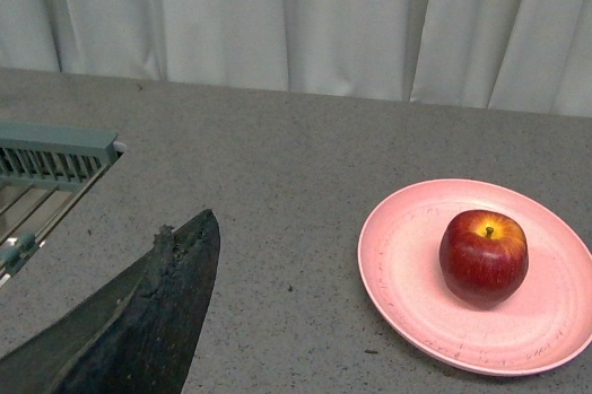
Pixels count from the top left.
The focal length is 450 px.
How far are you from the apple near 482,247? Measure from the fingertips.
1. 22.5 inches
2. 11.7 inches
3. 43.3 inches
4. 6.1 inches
2
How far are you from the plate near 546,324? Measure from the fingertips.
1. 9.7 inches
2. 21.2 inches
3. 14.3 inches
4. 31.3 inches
3
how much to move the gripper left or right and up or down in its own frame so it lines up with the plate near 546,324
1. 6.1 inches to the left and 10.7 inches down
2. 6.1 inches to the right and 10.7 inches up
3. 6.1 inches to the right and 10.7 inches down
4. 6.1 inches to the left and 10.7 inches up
3
